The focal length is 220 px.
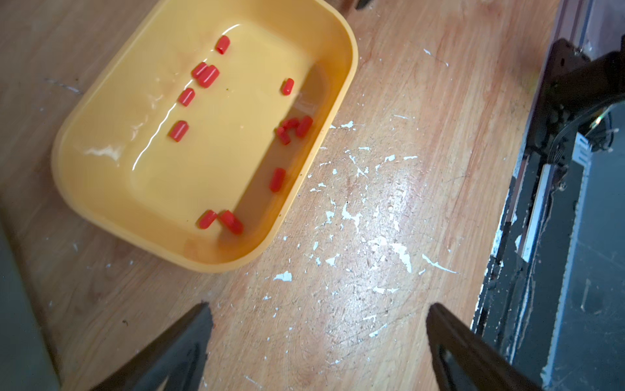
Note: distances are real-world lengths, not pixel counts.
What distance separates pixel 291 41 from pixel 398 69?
14.2 cm

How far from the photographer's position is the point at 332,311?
232mm

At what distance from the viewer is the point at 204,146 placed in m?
0.227

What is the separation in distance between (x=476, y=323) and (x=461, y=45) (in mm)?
351

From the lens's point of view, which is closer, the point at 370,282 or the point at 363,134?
the point at 370,282

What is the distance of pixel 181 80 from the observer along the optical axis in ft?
0.750

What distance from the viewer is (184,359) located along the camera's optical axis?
80mm

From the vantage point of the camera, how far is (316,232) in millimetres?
239

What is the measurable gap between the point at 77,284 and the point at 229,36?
27.1 cm

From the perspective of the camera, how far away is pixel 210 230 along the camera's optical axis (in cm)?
21.7

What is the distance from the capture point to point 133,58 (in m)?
0.172

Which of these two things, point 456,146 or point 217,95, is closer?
point 217,95

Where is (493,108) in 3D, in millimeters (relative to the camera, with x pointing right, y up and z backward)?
(255, 109, -313)

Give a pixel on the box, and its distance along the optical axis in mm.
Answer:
(350, 67), 206 mm

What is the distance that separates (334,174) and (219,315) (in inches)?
6.97

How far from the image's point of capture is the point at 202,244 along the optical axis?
20.7 cm

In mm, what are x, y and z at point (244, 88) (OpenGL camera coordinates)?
(-79, 106, -244)

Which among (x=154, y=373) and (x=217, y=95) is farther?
(x=217, y=95)
